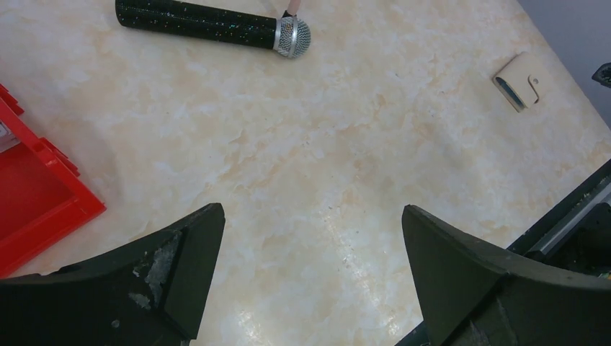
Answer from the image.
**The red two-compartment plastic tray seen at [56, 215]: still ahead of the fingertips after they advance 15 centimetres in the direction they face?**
Nope.

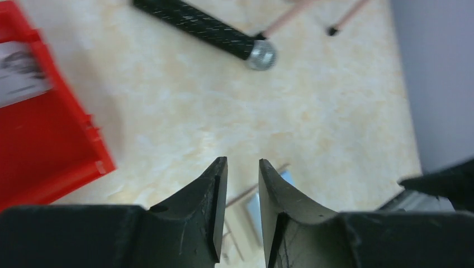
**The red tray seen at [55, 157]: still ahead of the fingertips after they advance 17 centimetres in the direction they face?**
Nope.

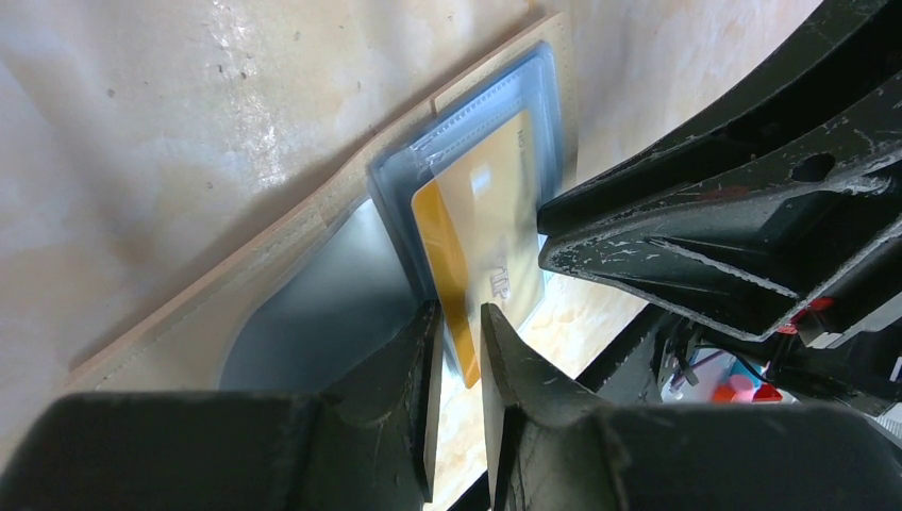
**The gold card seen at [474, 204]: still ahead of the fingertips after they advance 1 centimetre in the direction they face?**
Yep.

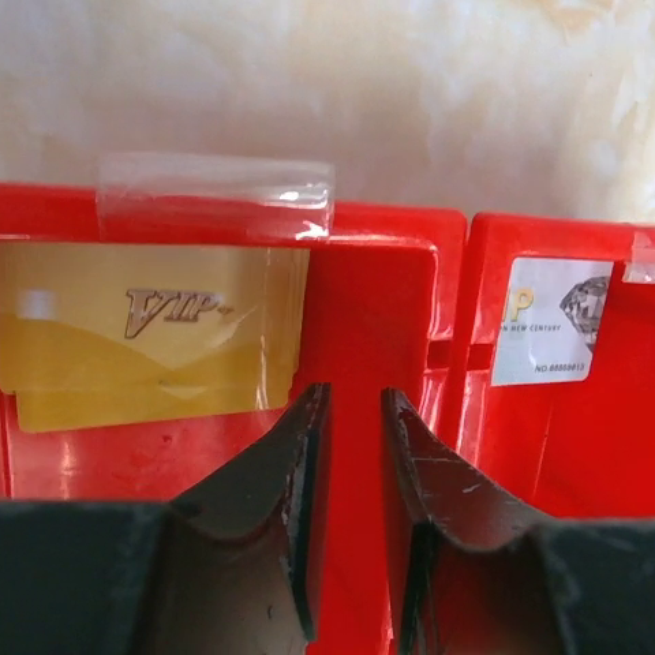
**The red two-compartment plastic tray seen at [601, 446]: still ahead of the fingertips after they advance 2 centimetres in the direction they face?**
Yep.

